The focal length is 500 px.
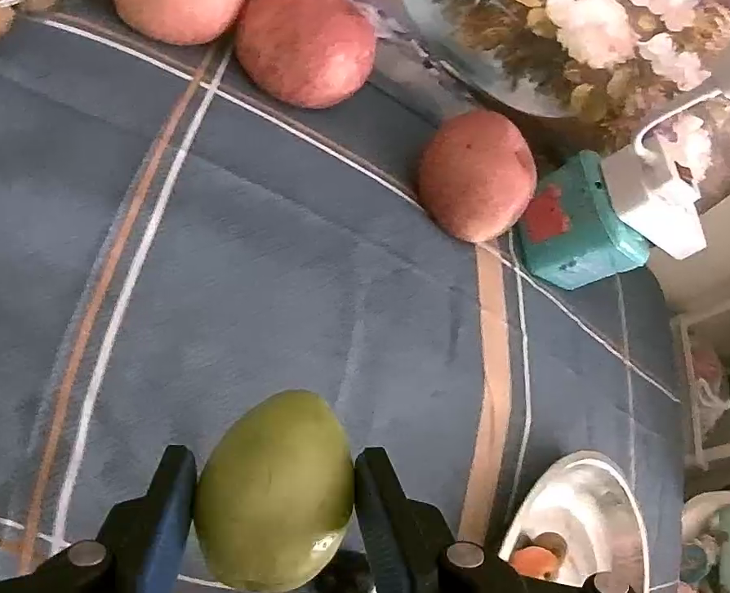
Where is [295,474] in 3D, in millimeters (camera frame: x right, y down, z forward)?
(-14, 39, 103)

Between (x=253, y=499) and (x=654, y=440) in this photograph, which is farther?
(x=654, y=440)

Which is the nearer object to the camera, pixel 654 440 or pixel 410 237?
pixel 410 237

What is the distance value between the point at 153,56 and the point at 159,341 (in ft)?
0.496

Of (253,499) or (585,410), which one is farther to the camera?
(585,410)

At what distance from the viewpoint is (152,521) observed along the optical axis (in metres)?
0.078

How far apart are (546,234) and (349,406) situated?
222 mm

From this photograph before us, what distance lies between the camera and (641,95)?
327mm

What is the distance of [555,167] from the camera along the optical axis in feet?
1.278

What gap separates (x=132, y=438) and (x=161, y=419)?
1.3 cm

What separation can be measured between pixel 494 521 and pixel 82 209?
26.2cm

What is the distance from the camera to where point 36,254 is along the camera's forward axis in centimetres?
15.7

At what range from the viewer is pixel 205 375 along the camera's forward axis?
0.608 feet

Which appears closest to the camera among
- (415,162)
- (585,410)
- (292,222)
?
(292,222)

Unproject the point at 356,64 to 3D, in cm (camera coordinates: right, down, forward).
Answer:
(0.0, -12.5, 25.2)

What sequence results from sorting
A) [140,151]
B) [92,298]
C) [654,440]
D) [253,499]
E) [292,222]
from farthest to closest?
[654,440] → [292,222] → [140,151] → [92,298] → [253,499]

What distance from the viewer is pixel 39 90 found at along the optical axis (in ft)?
0.577

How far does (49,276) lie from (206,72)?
143 millimetres

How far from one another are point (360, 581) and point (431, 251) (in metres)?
0.188

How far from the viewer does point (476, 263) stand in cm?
32.3

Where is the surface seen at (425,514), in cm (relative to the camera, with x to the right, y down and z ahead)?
(1.3, 4.2, 9.1)

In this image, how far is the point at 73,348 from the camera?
0.156 metres

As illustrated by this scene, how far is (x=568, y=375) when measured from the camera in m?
0.355
